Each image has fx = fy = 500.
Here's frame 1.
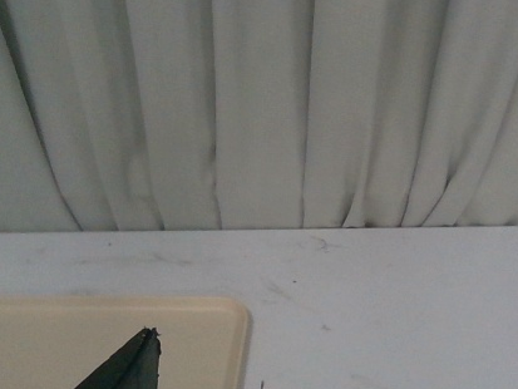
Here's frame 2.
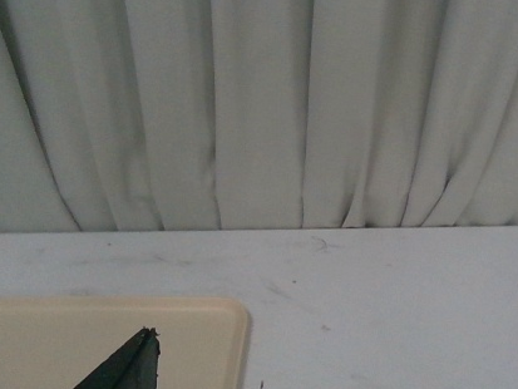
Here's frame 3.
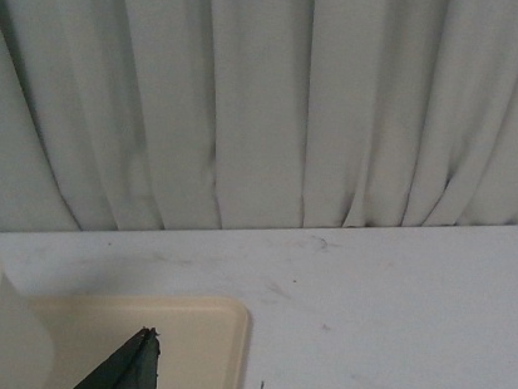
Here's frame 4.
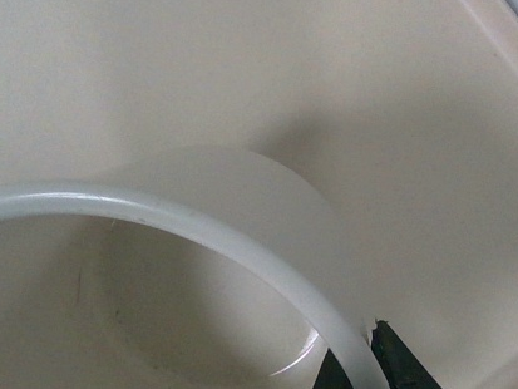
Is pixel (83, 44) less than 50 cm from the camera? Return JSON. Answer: {"answer": true}
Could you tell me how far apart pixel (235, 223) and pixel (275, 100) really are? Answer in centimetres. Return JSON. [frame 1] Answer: {"answer_cm": 16.8}
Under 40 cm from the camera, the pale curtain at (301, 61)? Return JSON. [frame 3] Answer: {"answer": false}
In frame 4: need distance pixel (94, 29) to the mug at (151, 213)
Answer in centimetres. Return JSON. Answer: {"answer_cm": 16.5}
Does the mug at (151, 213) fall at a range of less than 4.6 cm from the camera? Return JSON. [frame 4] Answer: {"answer": false}
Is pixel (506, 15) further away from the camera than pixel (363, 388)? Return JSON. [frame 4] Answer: {"answer": true}
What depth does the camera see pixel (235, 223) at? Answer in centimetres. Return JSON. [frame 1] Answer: {"answer_cm": 60.9}
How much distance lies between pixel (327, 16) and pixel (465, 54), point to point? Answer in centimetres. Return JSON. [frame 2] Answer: {"answer_cm": 13.5}
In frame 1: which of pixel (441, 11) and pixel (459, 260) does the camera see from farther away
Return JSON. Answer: {"answer": "pixel (459, 260)"}
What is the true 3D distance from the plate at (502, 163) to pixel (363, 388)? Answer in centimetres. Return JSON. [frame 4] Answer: {"answer_cm": 15.6}
